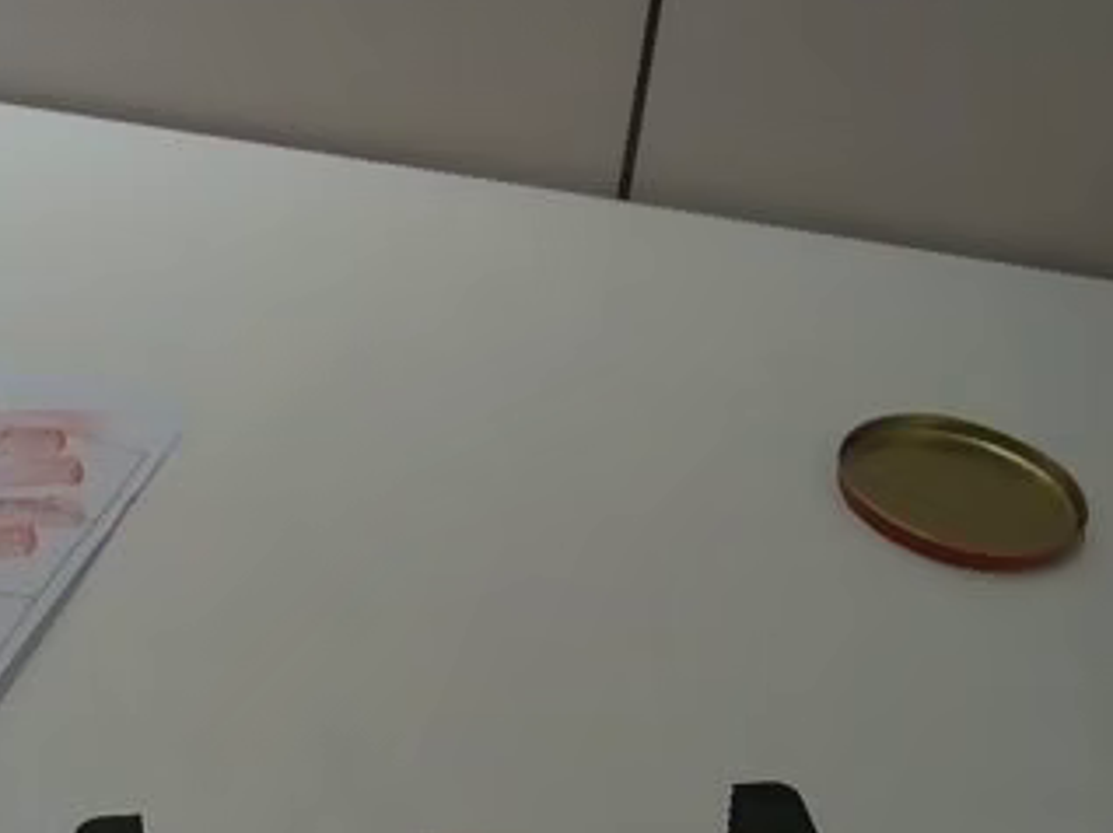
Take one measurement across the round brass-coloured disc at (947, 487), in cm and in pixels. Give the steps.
True size: about 6.3 cm
Edge pixels: (843, 453), (1082, 532)
Size in the image = sqrt((1082 - 843)^2 + (532 - 453)^2) = 252 px
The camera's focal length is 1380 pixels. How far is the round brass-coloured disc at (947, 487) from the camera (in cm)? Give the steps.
Depth = focal length * true size / size in the image = 1380 * 6.3 / 252 = 34.5 cm
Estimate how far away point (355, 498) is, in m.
0.353
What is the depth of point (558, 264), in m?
0.464
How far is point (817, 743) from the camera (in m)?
0.294
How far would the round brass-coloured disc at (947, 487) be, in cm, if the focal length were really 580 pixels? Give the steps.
Depth = focal length * true size / size in the image = 580 * 6.3 / 252 = 14.5 cm
